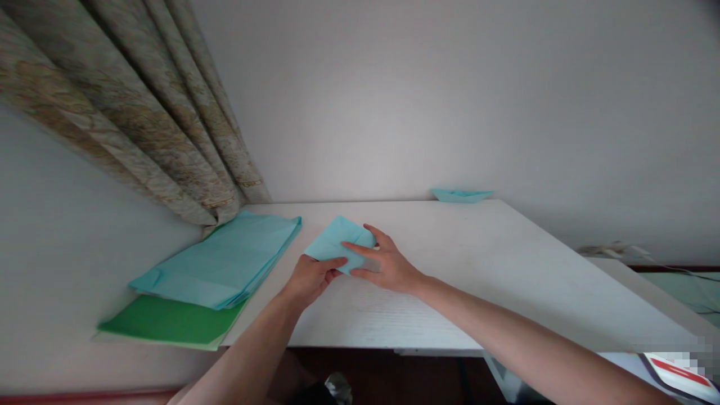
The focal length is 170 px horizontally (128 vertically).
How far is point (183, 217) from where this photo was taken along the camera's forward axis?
0.382 metres

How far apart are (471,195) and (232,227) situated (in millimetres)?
753

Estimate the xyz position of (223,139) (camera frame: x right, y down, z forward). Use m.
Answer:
(-0.309, -0.178, 0.411)

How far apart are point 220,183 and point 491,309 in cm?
58.2

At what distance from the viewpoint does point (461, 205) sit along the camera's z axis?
55.9 centimetres

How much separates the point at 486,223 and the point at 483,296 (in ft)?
0.790

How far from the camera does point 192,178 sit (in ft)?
1.212

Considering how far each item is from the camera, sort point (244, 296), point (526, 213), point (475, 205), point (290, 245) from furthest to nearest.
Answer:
point (526, 213) > point (475, 205) > point (290, 245) > point (244, 296)

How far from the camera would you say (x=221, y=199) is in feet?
1.420

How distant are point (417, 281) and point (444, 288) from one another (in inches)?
1.60

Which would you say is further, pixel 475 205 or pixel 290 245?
pixel 475 205

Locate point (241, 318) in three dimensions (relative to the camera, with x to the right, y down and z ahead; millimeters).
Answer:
(-194, 275, 297)

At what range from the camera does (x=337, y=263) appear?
30.3 cm

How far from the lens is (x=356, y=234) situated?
0.339 meters

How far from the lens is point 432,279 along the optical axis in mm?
276

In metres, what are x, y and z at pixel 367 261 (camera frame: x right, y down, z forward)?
(0.024, 0.159, 0.326)

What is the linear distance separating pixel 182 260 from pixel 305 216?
30.1 cm

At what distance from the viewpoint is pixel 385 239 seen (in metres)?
0.333

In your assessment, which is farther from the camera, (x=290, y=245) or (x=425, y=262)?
(x=290, y=245)

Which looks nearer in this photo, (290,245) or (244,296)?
(244,296)

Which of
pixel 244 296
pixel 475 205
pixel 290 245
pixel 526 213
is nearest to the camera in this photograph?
pixel 244 296

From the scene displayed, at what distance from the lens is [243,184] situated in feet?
1.781

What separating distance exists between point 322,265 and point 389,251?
0.387ft
